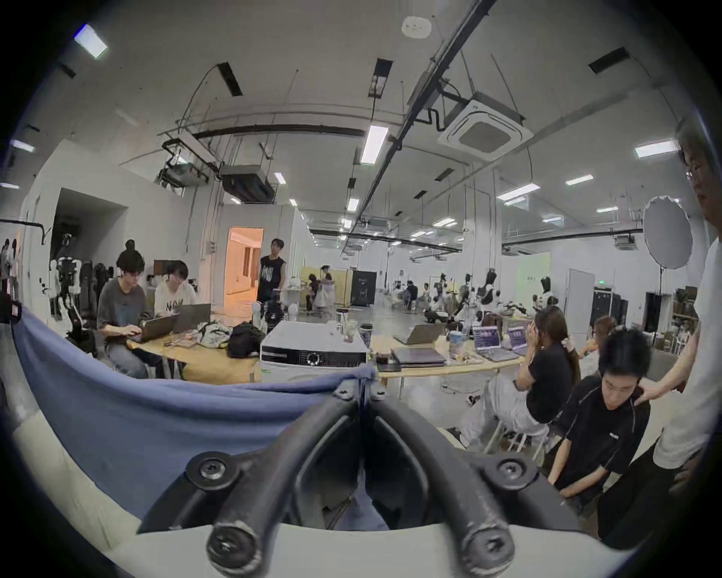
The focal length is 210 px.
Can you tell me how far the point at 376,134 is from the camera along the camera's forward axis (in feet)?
8.684

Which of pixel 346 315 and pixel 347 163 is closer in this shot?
pixel 346 315

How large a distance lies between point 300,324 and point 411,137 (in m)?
5.465

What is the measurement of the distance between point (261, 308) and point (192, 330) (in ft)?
3.553

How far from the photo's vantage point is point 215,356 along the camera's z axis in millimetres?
997

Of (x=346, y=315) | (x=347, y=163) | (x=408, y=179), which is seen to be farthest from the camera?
(x=408, y=179)

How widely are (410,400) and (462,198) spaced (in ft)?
20.337

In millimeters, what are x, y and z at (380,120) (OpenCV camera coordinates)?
(344, -2976, 3006)

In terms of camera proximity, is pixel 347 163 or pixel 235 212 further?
pixel 347 163

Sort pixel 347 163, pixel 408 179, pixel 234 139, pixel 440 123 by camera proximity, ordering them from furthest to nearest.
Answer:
pixel 408 179
pixel 347 163
pixel 234 139
pixel 440 123

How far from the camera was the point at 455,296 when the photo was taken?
545.4cm

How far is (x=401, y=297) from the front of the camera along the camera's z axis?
698.7 centimetres

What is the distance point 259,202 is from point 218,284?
8.484ft

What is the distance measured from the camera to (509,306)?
3.306 meters

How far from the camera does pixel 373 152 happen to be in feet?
10.561

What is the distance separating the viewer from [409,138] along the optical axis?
4.611 metres

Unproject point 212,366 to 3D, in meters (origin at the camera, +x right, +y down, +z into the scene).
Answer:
(-0.785, 0.406, 0.907)

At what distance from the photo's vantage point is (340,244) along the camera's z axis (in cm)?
757.4

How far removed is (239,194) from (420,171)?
559.1 centimetres

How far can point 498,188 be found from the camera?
5315mm

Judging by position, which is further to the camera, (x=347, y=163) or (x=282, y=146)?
(x=347, y=163)

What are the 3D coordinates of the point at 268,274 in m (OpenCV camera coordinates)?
(-1.368, -0.221, 2.984)

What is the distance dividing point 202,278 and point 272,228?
2.358 meters
